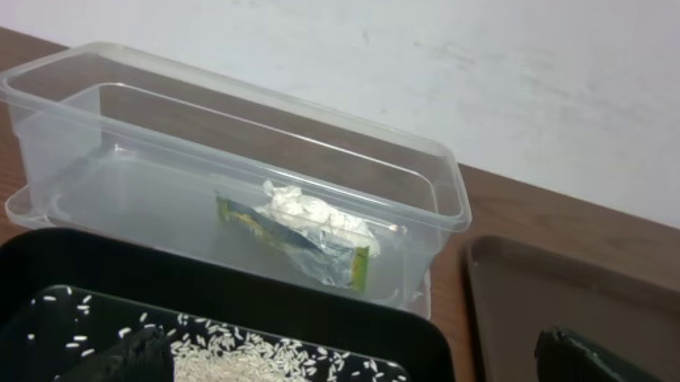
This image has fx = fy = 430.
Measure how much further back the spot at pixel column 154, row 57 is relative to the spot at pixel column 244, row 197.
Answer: That's about 8.9 cm.
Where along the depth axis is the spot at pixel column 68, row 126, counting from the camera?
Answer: Approximately 27.1 cm.
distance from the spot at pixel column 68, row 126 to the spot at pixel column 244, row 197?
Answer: I'd say 11.6 cm.
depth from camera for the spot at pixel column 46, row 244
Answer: About 26.0 cm.
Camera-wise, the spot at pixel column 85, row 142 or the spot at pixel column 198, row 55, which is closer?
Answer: It looks like the spot at pixel column 85, row 142 is nearer.
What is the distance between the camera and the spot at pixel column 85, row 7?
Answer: Its depth is about 56.9 cm.
